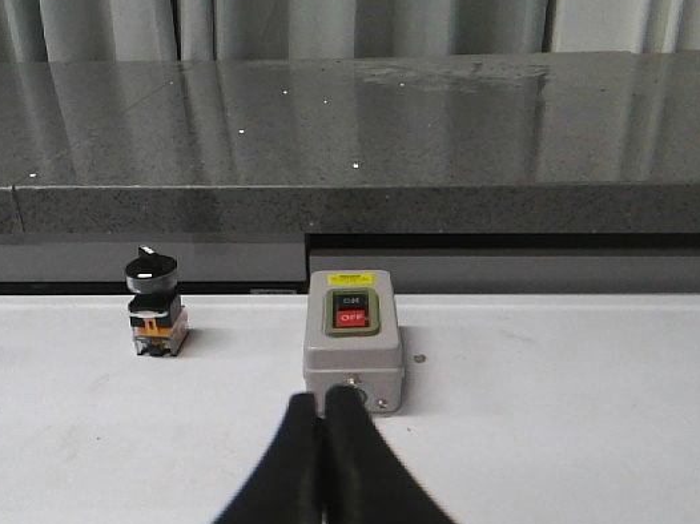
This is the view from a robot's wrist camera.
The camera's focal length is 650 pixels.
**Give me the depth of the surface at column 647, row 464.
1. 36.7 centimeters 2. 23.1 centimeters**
1

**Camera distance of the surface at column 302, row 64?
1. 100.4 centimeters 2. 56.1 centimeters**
1

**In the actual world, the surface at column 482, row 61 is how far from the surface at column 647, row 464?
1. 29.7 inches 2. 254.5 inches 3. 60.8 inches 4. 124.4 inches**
1

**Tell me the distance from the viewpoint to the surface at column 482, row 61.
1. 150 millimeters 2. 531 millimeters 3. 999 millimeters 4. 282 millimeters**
3

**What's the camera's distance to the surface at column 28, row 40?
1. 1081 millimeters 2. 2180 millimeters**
1

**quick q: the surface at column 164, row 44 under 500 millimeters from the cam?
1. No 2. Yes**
1

